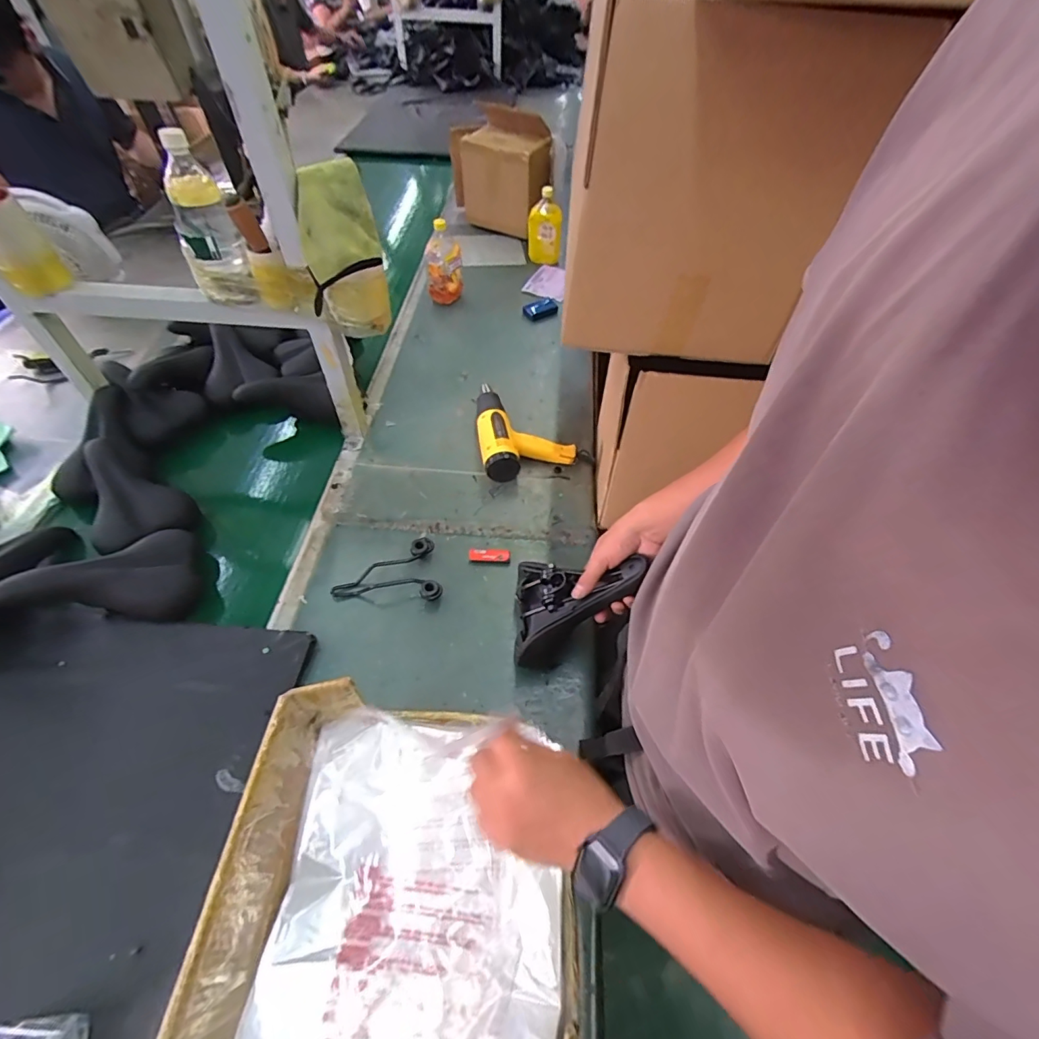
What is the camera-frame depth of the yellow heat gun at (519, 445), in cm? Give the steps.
Opposite edges: (476, 398), (573, 464)
Physical size across the line of sight ≈ 25.0 cm
Apparent size = √((573 - 476)² + (464 - 398)²) = 117 px
Focal length ≈ 490 px
Depth = focal length × physical size / apparent size = 490 × 25.0 / 117 = 104.7 cm
